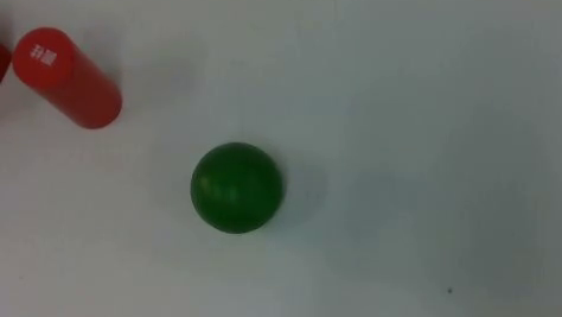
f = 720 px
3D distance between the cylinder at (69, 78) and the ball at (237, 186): 9.0 centimetres
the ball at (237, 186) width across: 4.3 centimetres
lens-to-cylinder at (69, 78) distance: 33.3 centimetres
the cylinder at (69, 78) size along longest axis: 6.2 centimetres
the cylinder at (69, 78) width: 2.8 centimetres
